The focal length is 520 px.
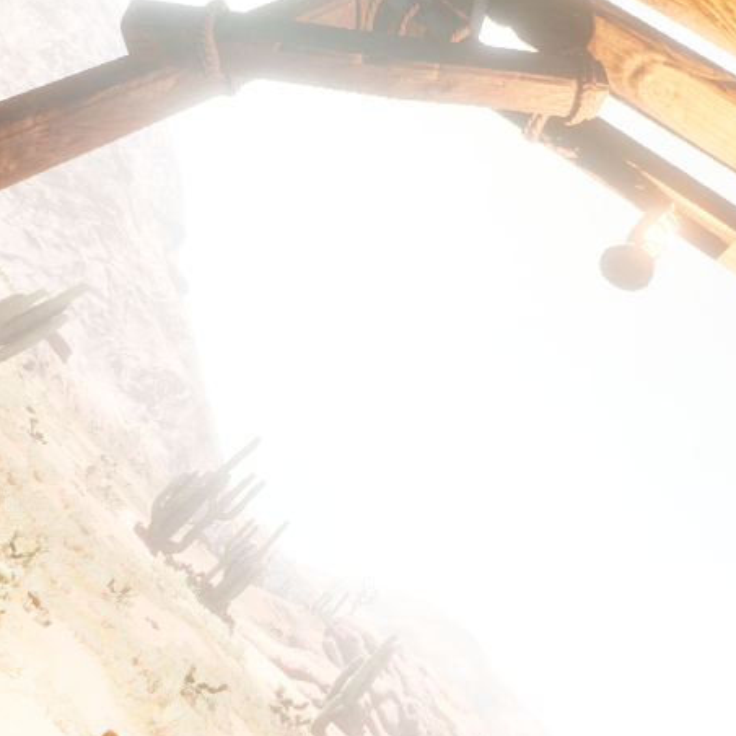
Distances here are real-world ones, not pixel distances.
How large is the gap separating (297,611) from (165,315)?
39167 millimetres

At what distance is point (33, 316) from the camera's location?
17100mm

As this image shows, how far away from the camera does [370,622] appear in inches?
3144

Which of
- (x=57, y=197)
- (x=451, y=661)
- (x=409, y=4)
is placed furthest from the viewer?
(x=451, y=661)

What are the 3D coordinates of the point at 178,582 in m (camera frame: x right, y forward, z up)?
(-5.71, 16.21, -6.46)

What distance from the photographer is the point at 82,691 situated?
611 centimetres

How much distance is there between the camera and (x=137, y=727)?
6.55 metres

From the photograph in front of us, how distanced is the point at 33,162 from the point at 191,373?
63.0 metres

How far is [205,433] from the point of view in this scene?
2280 inches

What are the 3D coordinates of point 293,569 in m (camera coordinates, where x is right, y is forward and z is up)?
(-9.73, 70.74, -26.70)

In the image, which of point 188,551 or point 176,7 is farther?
point 188,551

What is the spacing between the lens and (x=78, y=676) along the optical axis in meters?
6.33

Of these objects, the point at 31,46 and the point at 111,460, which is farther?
the point at 31,46

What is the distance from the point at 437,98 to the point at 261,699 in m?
13.8

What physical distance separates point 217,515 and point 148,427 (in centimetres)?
3014

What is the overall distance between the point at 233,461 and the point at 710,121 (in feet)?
71.3

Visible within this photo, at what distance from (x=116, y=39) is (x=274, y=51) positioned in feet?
307

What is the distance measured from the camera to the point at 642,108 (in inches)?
100

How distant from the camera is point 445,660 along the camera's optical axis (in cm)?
7848

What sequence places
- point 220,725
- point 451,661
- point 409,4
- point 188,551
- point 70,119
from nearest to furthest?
point 70,119 → point 409,4 → point 220,725 → point 188,551 → point 451,661

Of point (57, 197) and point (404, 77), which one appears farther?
point (57, 197)

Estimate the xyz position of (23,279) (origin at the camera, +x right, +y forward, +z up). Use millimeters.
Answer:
(-25576, 39720, 6699)

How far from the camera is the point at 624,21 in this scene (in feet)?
7.78
